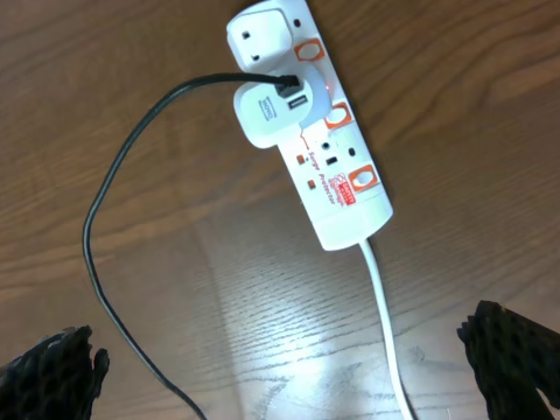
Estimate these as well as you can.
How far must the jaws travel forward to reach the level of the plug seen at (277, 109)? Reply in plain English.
20.7cm along the approach axis.
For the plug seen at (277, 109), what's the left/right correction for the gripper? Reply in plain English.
About 0.8cm to the right, I think.
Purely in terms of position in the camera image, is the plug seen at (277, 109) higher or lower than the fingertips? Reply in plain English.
In the camera image, the plug seen at (277, 109) appears higher than the fingertips.
